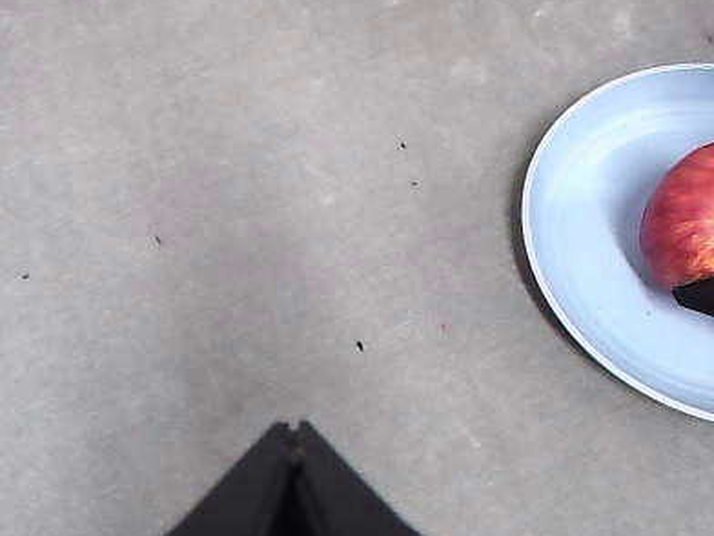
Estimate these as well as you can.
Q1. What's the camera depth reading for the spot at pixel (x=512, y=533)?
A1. Roughly 15 in

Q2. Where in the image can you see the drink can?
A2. No drink can in view

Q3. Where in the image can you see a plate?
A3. (x=605, y=272)

